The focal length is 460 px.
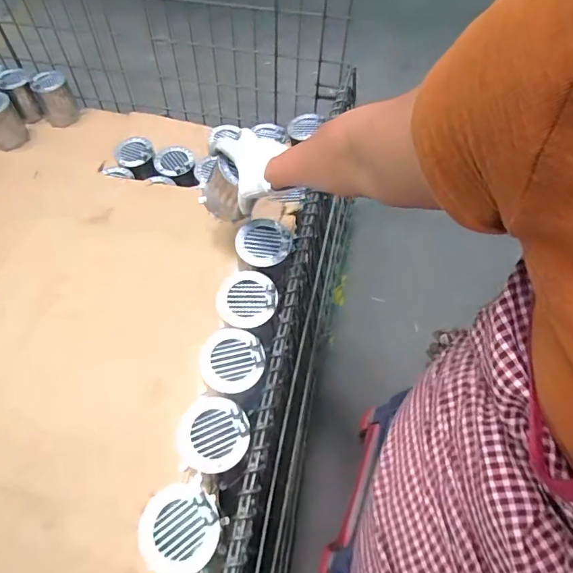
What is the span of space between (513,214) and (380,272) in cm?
104.8

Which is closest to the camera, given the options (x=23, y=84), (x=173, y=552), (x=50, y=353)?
(x=173, y=552)

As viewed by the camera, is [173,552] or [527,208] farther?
[173,552]

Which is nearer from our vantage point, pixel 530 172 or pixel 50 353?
pixel 530 172

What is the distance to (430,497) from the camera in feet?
1.216

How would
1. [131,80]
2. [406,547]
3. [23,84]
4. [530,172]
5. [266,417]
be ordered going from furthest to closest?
1. [131,80]
2. [23,84]
3. [266,417]
4. [406,547]
5. [530,172]

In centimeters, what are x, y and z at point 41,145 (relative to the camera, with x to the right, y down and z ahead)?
(-61.8, -35.8, 109.7)

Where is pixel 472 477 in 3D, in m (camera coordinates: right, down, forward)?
(0.127, 0.128, 0.337)

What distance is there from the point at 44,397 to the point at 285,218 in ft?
1.645

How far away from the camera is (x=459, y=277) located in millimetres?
1187

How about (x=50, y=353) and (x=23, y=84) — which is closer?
(x=50, y=353)

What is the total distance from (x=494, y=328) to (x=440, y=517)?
15.8cm

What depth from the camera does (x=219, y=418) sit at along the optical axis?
1.958 feet

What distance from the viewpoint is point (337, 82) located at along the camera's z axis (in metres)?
0.992

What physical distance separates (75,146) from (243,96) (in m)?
0.447

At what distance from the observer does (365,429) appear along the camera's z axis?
1.011 meters

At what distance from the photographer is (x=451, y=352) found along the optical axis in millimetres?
423

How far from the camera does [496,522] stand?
12.20 inches

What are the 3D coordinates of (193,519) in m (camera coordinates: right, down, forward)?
(-0.106, 0.258, 0.541)

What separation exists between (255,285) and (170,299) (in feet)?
0.631

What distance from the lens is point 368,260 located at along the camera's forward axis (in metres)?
1.248

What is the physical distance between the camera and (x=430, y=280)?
3.952 feet
